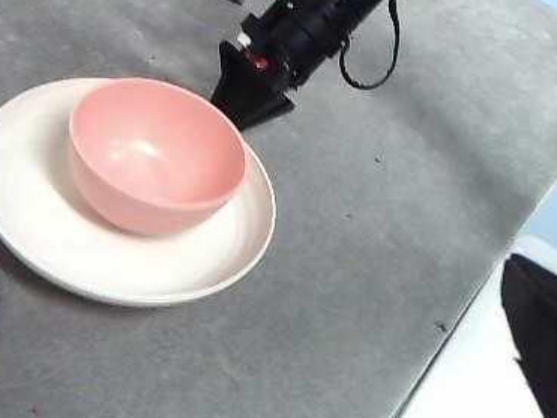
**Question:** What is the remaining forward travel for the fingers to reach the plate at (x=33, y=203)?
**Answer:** I'd say 11.8 inches.

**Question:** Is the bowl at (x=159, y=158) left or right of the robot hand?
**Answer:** Pretty sure it's left.

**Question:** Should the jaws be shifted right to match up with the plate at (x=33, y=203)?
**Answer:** no

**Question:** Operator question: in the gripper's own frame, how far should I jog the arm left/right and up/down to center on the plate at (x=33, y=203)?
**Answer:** Move the gripper 5.8 inches left and 5.7 inches down.

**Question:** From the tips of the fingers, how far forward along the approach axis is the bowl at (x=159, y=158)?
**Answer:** That'd be 14.0 inches.

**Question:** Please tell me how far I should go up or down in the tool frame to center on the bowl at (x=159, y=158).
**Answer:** The up/down move of the end effector in its own frame that lines it up with the bowl at (x=159, y=158) is 5.4 inches down.

